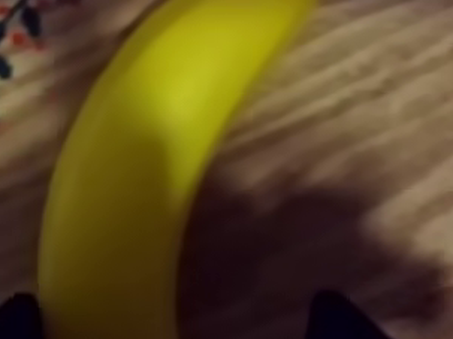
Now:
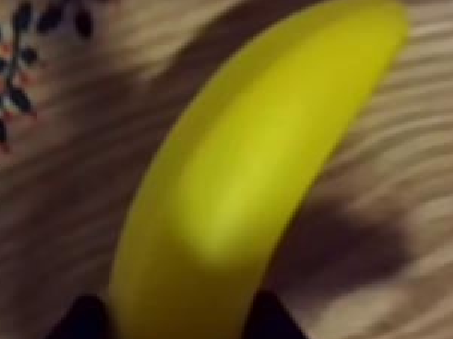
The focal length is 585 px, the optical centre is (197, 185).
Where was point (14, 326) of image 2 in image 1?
hidden
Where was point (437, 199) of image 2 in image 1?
out of view
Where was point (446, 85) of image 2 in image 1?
out of view
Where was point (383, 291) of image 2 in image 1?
out of view
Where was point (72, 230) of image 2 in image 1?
hidden
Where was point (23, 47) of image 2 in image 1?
out of view
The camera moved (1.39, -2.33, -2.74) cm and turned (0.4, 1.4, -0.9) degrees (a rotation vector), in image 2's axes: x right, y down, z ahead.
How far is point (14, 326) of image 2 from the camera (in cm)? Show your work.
Same point in image 1: hidden, so can't triangulate
Estimated depth ≈ 17.4 cm
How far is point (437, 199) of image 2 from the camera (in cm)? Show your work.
Same point in image 1: out of view, so can't triangulate
Estimated depth ≈ 16.1 cm
